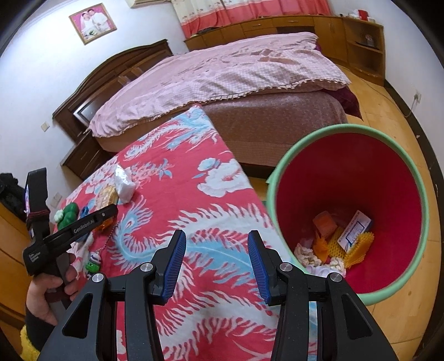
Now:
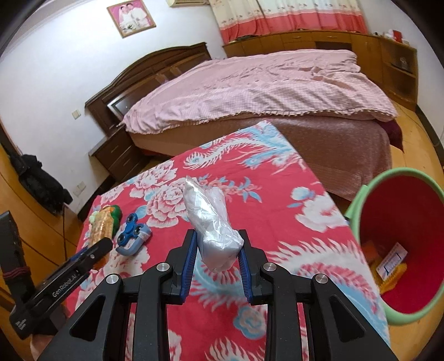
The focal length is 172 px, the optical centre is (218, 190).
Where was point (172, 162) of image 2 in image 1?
[116, 157]
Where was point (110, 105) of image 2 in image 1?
[76, 113]
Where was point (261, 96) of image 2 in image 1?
[206, 84]
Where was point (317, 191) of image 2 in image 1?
[222, 159]
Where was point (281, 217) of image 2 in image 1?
[185, 188]
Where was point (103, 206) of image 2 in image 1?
[66, 206]
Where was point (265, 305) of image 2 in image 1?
hidden
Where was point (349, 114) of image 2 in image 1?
[293, 88]
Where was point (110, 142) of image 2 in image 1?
[78, 149]
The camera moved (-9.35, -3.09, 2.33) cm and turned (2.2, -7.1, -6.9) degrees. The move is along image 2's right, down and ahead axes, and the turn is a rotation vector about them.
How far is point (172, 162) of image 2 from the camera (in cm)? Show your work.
In image 1: (116, 157)
Lens distortion: too large to triangulate
Estimated depth ≈ 39.4 cm
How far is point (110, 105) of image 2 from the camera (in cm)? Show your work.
In image 1: (76, 113)
Lens distortion: too large to triangulate
Estimated depth ≈ 141.8 cm
